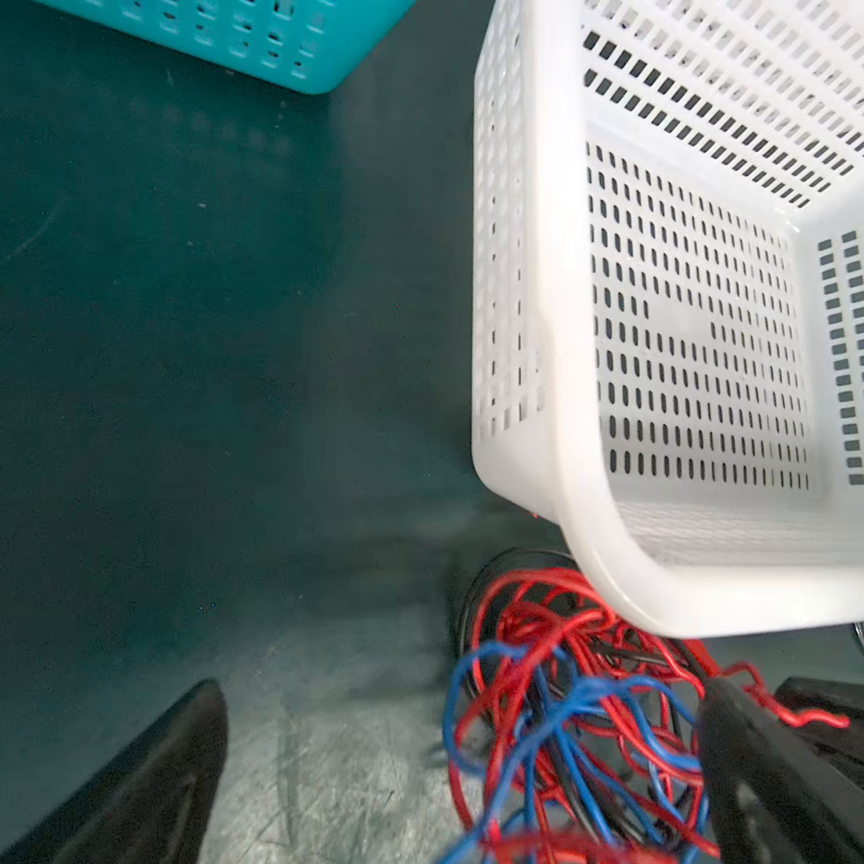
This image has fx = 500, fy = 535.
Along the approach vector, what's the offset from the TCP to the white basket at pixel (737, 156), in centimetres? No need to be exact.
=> 28 centimetres
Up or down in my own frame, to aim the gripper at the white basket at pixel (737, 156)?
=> up
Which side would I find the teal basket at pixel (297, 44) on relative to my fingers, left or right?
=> left
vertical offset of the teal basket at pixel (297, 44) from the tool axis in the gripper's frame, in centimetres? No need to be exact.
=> 12 centimetres up
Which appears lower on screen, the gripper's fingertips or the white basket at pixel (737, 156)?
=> the gripper's fingertips
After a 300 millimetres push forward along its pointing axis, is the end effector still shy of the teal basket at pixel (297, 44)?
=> nope
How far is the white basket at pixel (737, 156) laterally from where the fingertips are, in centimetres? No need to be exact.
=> 18 centimetres right
